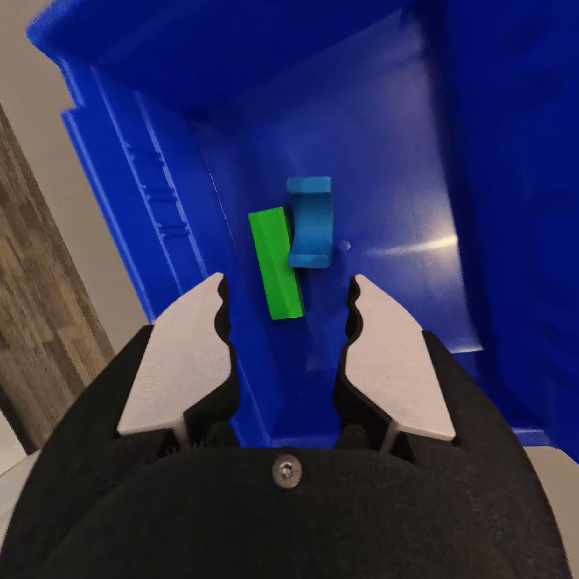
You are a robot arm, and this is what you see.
The additional distance from the camera to the point at column 11, row 18, beyond the point at column 515, row 201, is 9.1 centimeters.
From where the picture was taken, the point at column 200, row 165 is about 20.9 centimeters away.
Between the point at column 11, row 18 and the point at column 515, row 201, the distance is 42.2 centimeters.
The vector from the point at column 398, row 1 to the point at column 536, row 251 has a length of 16.7 centimeters.
The point at column 200, row 165 lies at a distance from the point at column 413, row 469 of about 23.0 centimeters.
Of the point at column 536, row 251 and the point at column 264, row 563, the lower depth value goes to the point at column 264, row 563.
Of the point at column 413, row 469 and the point at column 398, row 1, the one sitting further away is the point at column 398, row 1.
